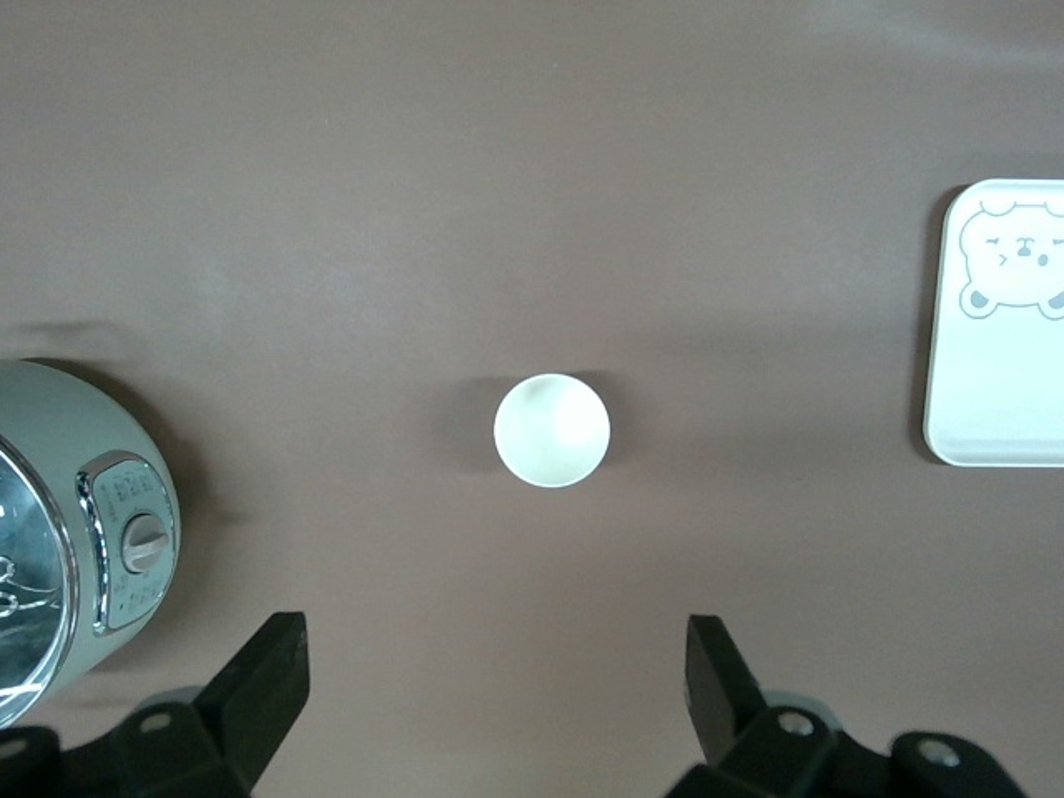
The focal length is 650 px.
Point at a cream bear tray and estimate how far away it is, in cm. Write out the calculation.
Position in the image: (995, 383)
Edges: (994, 180), (994, 464)
Size in the image = 464 - 180 = 284 px
Real size: about 22.2 cm
Depth = focal length * real size / size in the image = 650 * 22.2 / 284 = 50.8 cm
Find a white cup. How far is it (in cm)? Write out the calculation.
Position in the image: (552, 423)
Edges: (494, 430), (609, 430)
Size in the image = 609 - 494 = 115 px
Real size: about 7.7 cm
Depth = focal length * real size / size in the image = 650 * 7.7 / 115 = 43.5 cm
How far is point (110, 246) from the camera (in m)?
0.493
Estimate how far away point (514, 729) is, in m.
0.553
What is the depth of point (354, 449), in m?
0.518
